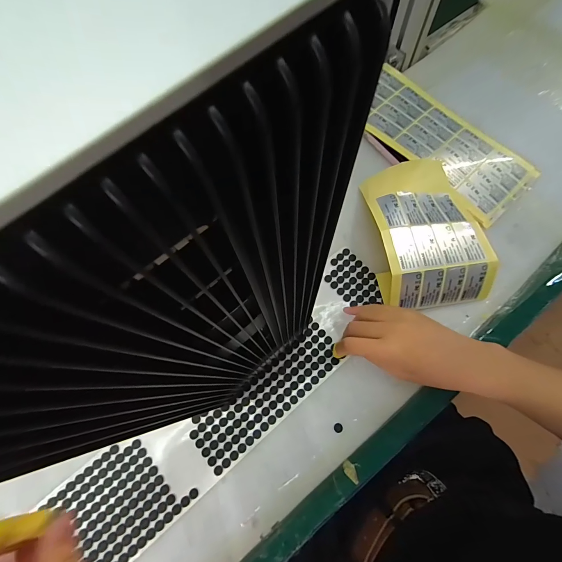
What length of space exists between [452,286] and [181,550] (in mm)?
406

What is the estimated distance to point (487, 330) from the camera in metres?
0.375

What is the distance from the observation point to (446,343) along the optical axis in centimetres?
30.5

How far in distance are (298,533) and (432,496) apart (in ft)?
0.540

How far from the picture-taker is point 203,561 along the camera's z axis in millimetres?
304

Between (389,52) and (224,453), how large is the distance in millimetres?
622

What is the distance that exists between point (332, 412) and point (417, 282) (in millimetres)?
177

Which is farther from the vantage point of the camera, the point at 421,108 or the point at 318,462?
the point at 421,108

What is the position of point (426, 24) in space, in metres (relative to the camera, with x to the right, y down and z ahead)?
(0.218, -0.383, 0.453)

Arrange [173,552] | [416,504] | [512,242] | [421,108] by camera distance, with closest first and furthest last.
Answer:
[173,552], [416,504], [512,242], [421,108]

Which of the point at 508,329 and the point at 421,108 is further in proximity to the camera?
the point at 421,108

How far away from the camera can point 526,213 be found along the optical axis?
1.356 ft

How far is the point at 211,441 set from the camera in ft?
1.113

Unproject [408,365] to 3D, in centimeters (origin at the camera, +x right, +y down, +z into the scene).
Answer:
(12.8, 8.5, 30.5)

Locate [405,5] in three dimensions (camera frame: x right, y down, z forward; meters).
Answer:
(0.177, -0.393, 0.434)

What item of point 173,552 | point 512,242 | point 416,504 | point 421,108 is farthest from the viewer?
point 421,108

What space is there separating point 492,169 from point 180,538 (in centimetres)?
59.6

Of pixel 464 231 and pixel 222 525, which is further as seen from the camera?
pixel 464 231

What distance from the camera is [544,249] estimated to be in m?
0.394

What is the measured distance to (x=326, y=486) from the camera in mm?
326

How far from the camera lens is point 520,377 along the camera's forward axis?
30.7 cm

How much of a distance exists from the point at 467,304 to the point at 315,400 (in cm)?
22.0

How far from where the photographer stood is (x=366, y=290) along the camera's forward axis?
388mm
